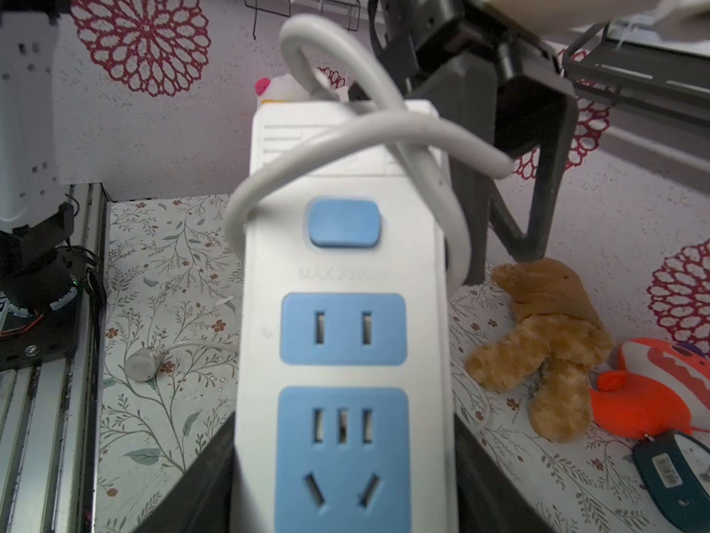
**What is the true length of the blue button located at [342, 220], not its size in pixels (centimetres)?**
1.9 centimetres

